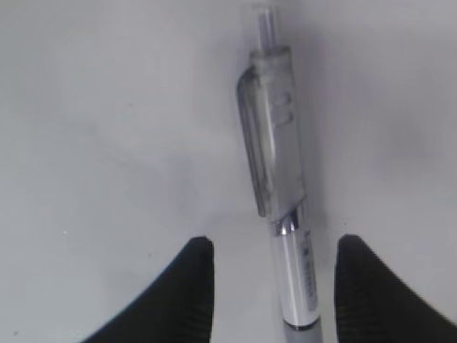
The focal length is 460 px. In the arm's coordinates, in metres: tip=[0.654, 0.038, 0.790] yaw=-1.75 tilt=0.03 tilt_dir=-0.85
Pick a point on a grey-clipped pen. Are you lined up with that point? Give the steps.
Grey-clipped pen: pixel (284, 210)
Where the gripper would land: (273, 242)
Gap right in the picture ≈ 0.003 m
Gap up in the picture ≈ 0.011 m
Picture right, in the arm's axes = (cos(yaw), sin(yaw)) = (cos(-1.75), sin(-1.75)) = (-0.178, -0.984)
Picture up, in the arm's axes = (-sin(yaw), cos(yaw)) = (0.984, -0.178)
Move = gap right × picture right + gap up × picture up = 0.003 × (-0.178, -0.984) + 0.011 × (0.984, -0.178) = (0.010, -0.005) m
New position = tip + move = (0.654, 0.038) + (0.010, -0.005) = (0.664, 0.033) m
Distance to move = √(0.010² + (-0.005)²) = 0.011 m
Lined up (within 0.02 m)? 0.011 < 0.02, so yes
